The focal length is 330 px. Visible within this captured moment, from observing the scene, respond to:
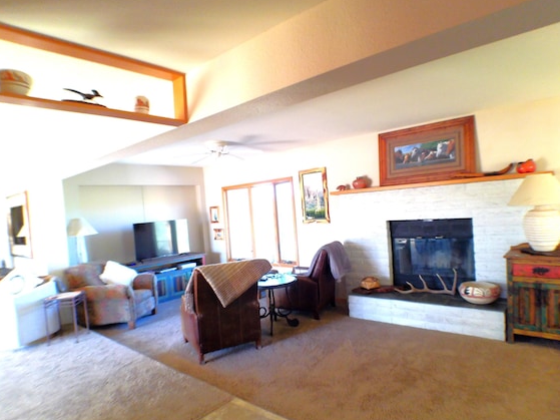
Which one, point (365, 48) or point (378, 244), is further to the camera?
point (378, 244)

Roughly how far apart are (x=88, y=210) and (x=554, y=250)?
6449mm

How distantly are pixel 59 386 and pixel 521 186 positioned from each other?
4.78 metres

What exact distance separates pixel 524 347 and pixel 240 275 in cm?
289

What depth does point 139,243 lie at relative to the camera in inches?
230

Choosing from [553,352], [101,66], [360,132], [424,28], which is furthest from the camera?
[360,132]

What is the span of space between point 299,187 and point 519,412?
3.98 m

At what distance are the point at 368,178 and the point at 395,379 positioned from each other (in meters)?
2.74

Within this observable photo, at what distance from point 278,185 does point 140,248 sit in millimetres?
2641

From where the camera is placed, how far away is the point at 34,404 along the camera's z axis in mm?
2791

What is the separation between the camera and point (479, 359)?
305 centimetres

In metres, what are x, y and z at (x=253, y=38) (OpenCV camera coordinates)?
(-0.15, -0.97, 1.93)

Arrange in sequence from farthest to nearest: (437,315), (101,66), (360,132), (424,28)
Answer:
(360,132) > (437,315) > (101,66) > (424,28)

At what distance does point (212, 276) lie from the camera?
10.8 ft

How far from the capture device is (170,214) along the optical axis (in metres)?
6.82

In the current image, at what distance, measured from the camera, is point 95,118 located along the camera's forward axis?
10.8 ft

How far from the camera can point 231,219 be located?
684 cm

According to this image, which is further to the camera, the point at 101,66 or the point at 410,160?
the point at 410,160

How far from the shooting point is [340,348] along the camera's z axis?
11.5 feet

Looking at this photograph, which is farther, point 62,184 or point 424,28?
point 62,184

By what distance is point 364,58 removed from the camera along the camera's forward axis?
1.50 meters

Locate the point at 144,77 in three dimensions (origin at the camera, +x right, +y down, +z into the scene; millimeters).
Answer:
(-1003, -980, 2525)

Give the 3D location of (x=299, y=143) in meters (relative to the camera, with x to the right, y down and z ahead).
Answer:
(0.29, -1.01, 5.13)
